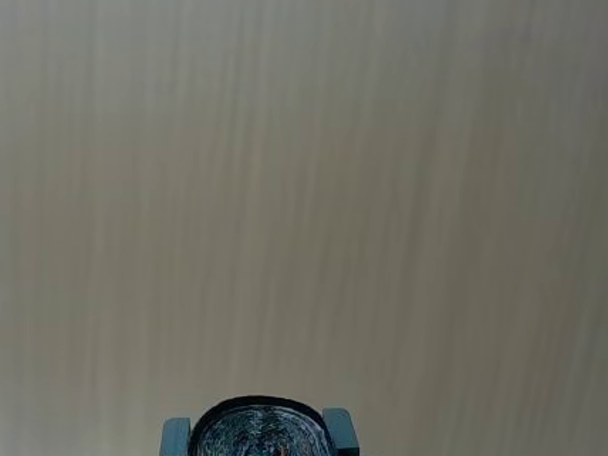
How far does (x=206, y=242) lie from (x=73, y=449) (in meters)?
0.22

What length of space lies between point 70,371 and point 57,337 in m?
0.03

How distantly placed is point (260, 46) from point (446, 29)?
126mm

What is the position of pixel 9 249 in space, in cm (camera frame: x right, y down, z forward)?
(-23.1, 1.6, 41.7)

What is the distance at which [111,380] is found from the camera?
442 mm

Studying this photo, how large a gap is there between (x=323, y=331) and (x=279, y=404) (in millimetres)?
296

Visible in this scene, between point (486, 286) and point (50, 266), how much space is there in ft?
1.10

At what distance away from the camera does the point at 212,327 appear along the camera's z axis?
436 millimetres

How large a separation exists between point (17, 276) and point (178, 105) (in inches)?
7.35

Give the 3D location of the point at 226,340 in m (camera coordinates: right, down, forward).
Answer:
(-0.062, 0.089, 0.438)

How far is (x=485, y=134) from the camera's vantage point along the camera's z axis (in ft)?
1.35

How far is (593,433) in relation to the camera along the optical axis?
18.29 inches

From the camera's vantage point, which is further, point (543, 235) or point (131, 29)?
point (543, 235)

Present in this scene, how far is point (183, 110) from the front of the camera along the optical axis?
0.40m

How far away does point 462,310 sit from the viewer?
0.44 metres

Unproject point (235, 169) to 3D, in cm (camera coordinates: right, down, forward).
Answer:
(-5.1, -4.3, 41.2)

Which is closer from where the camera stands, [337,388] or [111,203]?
[111,203]

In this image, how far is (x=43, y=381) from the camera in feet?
1.44

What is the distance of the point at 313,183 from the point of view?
16.38 inches

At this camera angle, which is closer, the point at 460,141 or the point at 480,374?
the point at 460,141

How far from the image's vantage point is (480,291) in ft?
1.43
